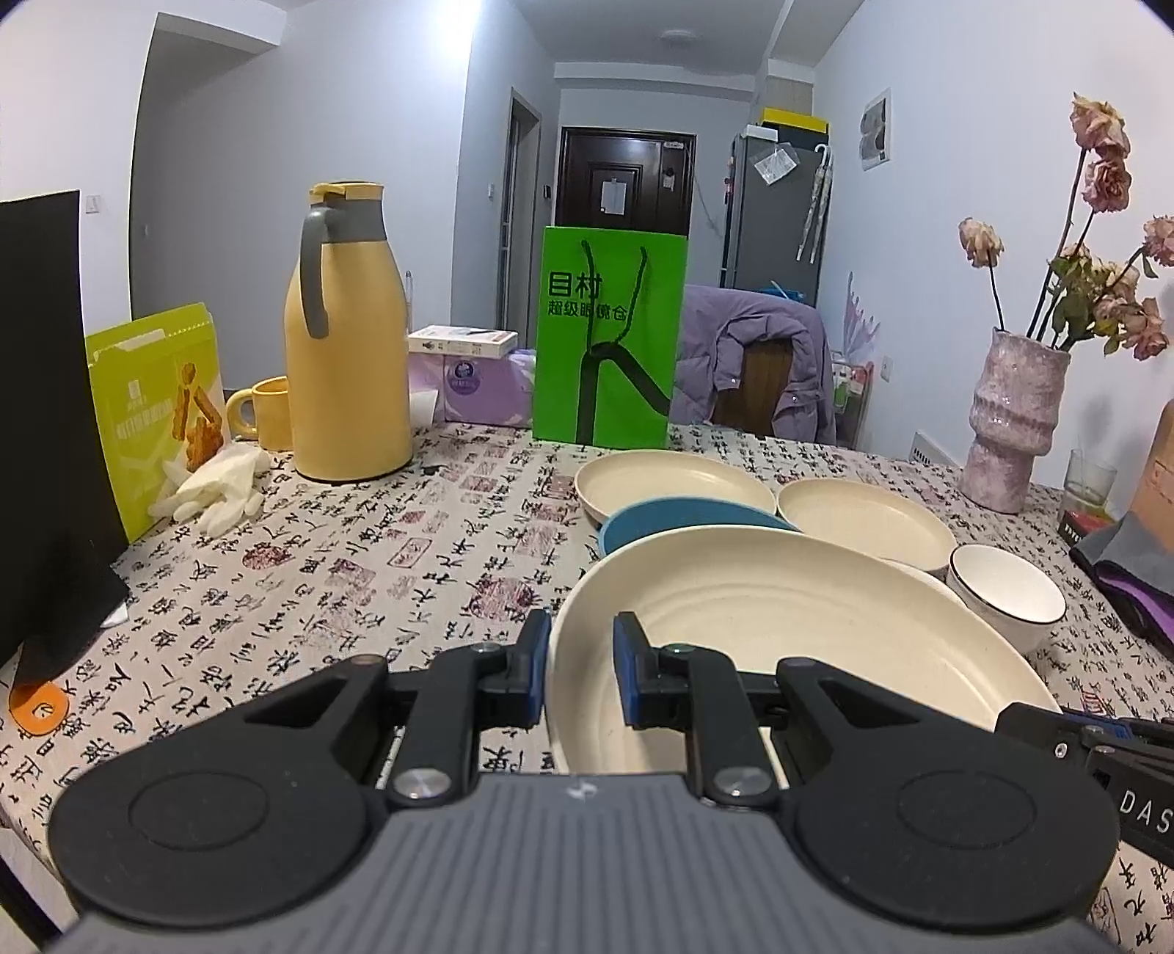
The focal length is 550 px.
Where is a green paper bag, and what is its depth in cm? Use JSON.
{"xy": [613, 289], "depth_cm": 61.3}
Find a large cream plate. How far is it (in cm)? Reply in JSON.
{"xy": [625, 478], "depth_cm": 59.2}
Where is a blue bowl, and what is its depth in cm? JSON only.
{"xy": [642, 514], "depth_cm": 38.2}
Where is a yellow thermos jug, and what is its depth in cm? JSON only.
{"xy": [344, 303], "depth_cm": 47.1}
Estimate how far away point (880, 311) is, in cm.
188.9
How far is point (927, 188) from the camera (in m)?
1.40
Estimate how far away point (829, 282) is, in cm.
258.2
